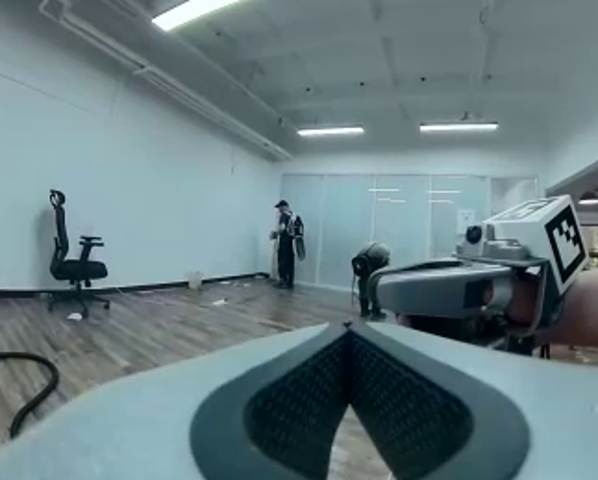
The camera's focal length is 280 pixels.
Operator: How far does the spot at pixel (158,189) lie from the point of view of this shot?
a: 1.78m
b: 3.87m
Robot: b: 3.87m
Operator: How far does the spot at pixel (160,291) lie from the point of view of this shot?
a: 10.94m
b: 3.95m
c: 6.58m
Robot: b: 3.95m
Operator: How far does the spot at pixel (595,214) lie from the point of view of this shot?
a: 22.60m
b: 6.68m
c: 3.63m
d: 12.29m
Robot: c: 3.63m
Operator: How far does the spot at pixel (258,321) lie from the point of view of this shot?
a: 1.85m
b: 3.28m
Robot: b: 3.28m
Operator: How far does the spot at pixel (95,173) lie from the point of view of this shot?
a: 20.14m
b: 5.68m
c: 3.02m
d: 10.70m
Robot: c: 3.02m
